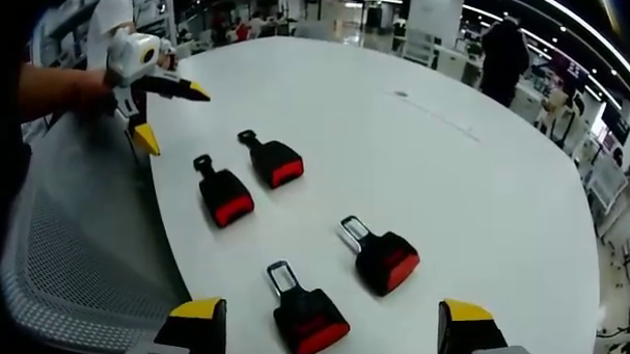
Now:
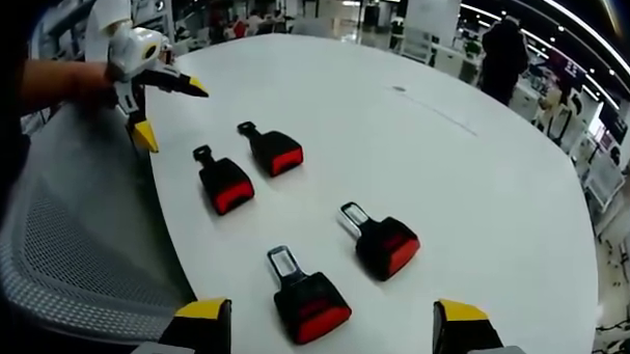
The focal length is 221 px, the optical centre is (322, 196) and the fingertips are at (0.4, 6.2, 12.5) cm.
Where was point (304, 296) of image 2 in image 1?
[303, 312]
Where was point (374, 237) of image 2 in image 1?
[374, 252]
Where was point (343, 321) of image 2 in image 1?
[341, 336]
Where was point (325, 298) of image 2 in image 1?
[324, 314]
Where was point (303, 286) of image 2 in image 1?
[302, 302]
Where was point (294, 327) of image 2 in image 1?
[294, 342]
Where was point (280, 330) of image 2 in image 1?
[280, 345]
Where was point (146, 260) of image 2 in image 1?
[146, 265]
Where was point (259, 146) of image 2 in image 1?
[260, 157]
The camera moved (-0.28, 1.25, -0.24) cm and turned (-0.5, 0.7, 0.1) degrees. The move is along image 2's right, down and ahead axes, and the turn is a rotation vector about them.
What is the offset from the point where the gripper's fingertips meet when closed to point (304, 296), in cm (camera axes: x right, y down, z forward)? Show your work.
Match in image 1: (303, 312)
Lens distortion: too large to triangulate
Depth by eye ≈ 16.2 cm
Right of the camera ≈ -1.5 cm
Down from the camera ≈ 7.9 cm
From the fingertips = (right, down, depth) − fingertips = (-1.5, 7.9, 16.2) − (0.4, 6.2, 12.5) = (-1.9, 1.7, 3.7) cm
Between the fingers? no
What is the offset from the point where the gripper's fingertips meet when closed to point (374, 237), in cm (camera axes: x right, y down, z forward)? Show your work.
Match in image 1: (374, 252)
Lens distortion: too large to triangulate
Depth by eye ≈ 20.3 cm
Right of the camera = (x − centre x) × depth ÷ focal length = (374 − 322) × 20.3 ÷ 221 = 4.8 cm
Down from the camera = (y − centre y) × depth ÷ focal length = (237 − 196) × 20.3 ÷ 221 = 3.8 cm
From the fingertips = (right, down, depth) − fingertips = (4.8, 3.8, 20.3) − (0.4, 6.2, 12.5) = (4.4, -2.4, 7.8) cm
Between the fingers? no
